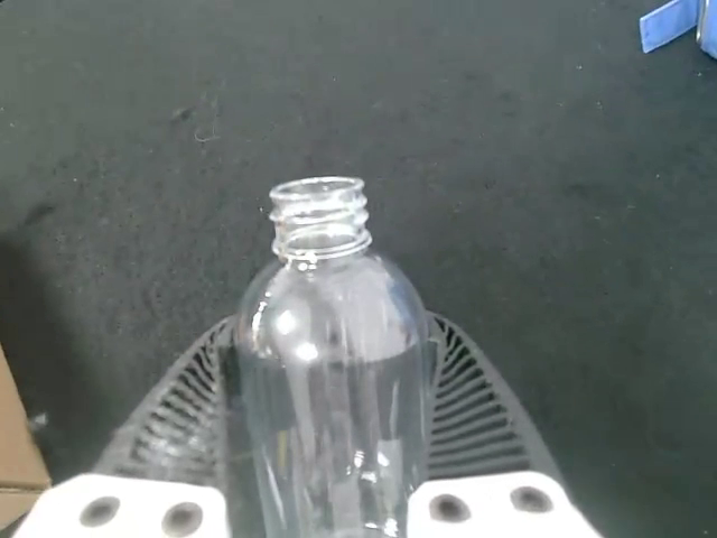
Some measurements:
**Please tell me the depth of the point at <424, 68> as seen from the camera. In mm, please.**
around 278 millimetres

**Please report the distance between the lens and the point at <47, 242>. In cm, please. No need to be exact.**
around 27 centimetres

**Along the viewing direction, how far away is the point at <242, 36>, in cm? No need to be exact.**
around 31 centimetres

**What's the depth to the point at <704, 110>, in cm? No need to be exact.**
around 23 centimetres

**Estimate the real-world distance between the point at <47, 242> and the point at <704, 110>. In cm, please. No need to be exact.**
around 33 centimetres

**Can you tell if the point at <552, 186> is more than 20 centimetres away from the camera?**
yes

